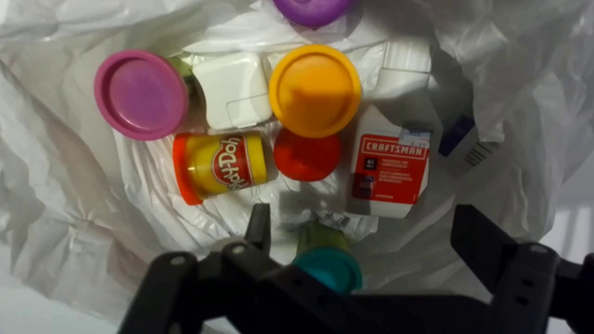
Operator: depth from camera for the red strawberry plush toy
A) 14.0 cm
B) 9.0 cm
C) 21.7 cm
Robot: C
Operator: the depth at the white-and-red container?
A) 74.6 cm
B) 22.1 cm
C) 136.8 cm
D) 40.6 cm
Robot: B
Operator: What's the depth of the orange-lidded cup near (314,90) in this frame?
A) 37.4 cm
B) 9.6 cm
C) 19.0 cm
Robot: C
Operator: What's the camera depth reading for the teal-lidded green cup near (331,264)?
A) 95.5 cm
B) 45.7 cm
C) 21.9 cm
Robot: C
